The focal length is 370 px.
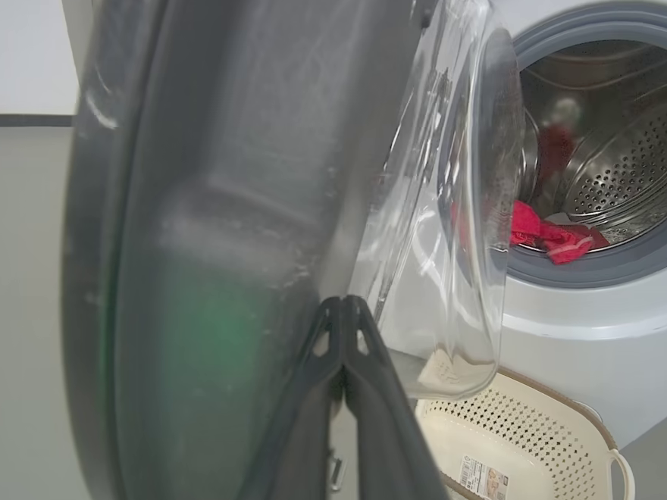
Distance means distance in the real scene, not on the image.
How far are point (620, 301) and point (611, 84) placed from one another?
42.5 cm

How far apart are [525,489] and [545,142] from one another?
0.668m

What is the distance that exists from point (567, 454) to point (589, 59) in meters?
0.699

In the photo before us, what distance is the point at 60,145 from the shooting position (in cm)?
131.7

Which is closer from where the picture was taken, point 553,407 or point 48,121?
point 553,407

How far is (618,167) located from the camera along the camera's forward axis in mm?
719

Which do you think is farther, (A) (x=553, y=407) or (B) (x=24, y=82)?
(B) (x=24, y=82)

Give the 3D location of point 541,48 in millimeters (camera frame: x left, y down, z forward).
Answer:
(-228, -222, 408)

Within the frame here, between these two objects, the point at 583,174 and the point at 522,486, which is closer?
the point at 522,486

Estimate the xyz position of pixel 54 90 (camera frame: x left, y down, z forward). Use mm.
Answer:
(995, -569, 1342)

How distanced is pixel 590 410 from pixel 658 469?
0.283m

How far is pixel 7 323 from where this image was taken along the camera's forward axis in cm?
69.1

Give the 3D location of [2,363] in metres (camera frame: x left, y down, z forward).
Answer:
(0.575, 0.196, 0.622)

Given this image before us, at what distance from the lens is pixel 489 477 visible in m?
0.595

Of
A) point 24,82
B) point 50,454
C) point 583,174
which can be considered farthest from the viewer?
point 24,82

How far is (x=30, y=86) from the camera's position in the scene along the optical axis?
4.313 ft

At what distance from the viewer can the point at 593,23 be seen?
382 mm

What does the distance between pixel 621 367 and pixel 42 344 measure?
97.8 centimetres

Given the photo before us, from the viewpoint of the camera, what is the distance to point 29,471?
0.498 metres

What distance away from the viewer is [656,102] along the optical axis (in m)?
0.644

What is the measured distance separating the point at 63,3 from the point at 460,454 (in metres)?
1.702

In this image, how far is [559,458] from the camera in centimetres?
59.3

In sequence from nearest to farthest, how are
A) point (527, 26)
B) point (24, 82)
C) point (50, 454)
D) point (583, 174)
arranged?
point (527, 26) < point (50, 454) < point (583, 174) < point (24, 82)
